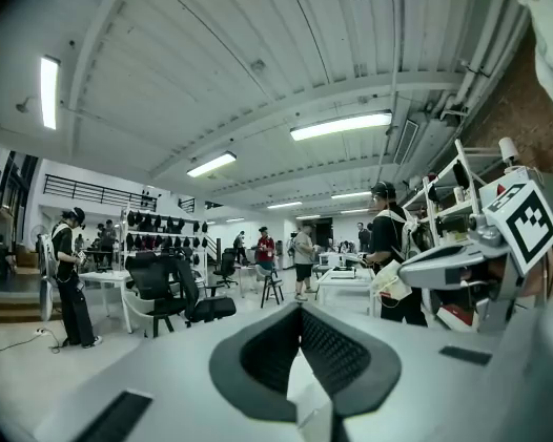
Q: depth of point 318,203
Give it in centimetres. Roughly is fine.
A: Roughly 477 centimetres
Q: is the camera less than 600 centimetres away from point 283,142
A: Yep
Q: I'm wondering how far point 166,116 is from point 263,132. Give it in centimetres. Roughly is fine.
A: Roughly 142 centimetres
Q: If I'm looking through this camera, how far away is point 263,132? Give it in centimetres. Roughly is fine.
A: Roughly 230 centimetres
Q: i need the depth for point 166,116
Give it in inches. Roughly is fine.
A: Roughly 69 inches
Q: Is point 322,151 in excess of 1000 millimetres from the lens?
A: Yep
